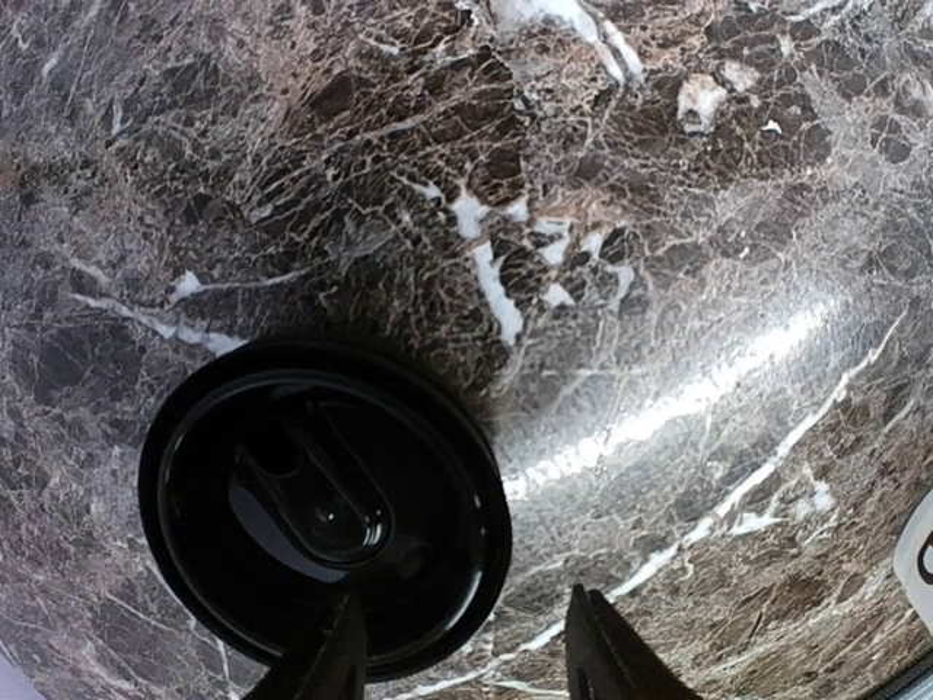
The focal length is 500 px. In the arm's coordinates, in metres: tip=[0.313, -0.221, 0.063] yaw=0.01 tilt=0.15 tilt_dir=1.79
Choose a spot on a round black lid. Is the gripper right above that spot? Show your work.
Round black lid: pixel (312, 470)
Going straight down, the gripper lands at: (467, 575)
Gap right in the picture ≈ -0.038 m
Gap up in the picture ≈ 0.019 m
Picture right, in the arm's axes = (cos(yaw), sin(yaw)) = (cos(0.01), sin(0.01)) = (1.000, 0.010)
Picture up, in the arm's axes = (-sin(yaw), cos(yaw)) = (-0.010, 1.000)
Move = gap right · picture right + gap up · picture up = -0.038 · (1.000, 0.010) + 0.019 · (-0.010, 1.000) = (-0.038, 0.019) m
Target = tip + move = (0.313, -0.221) + (-0.038, 0.019) = (0.275, -0.202) m
Distance to move = √((-0.038)² + 0.019²) = 0.042 m
Lined up (within 0.02 m)? 0.042 ≥ 0.02, so no
